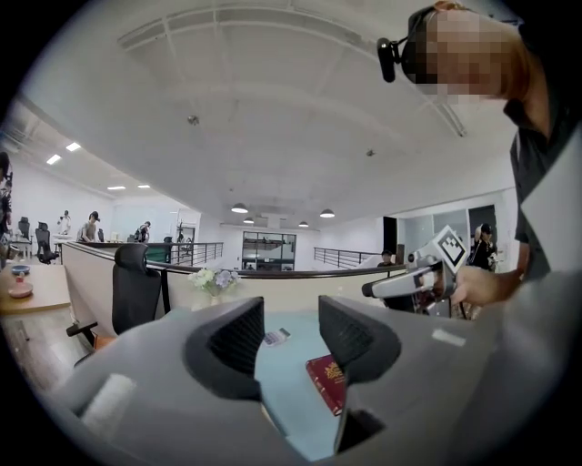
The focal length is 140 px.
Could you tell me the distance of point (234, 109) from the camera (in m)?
1.940

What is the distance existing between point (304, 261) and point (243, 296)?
7.018 metres

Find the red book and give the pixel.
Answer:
[329, 382]

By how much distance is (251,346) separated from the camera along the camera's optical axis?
85 mm

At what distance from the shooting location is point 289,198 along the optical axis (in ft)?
19.292

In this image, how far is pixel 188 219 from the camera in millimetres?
4512

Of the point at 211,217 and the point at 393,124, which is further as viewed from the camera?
the point at 211,217

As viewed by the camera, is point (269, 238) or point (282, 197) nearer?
point (282, 197)

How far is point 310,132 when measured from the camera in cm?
257.4

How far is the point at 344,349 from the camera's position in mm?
74

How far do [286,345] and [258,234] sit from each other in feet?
24.438

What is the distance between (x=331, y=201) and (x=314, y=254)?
3.311 m

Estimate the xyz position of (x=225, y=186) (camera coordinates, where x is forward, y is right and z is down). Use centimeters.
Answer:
(467.2, -246.0, -161.7)

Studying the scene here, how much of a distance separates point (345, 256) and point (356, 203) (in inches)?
88.54

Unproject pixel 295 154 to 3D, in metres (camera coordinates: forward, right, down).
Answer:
(3.294, 0.079, -1.962)

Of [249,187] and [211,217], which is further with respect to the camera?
[211,217]

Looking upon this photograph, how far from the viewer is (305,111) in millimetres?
2071

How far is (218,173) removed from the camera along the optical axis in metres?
3.900
